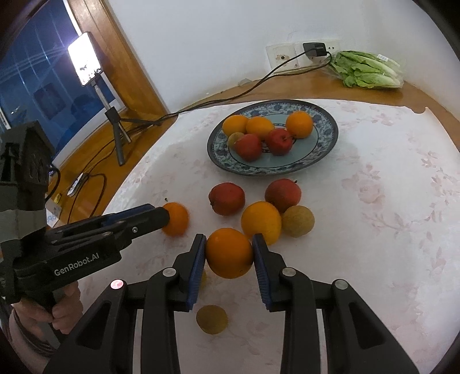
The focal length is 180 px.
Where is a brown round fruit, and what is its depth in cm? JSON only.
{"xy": [297, 221], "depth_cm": 12.7}
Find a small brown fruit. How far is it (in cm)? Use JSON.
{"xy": [211, 318], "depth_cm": 10.3}
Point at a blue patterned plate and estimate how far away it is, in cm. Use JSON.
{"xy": [276, 172], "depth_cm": 17.4}
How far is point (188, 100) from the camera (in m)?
0.451
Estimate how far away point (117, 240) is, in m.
0.097
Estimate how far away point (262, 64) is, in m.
0.402
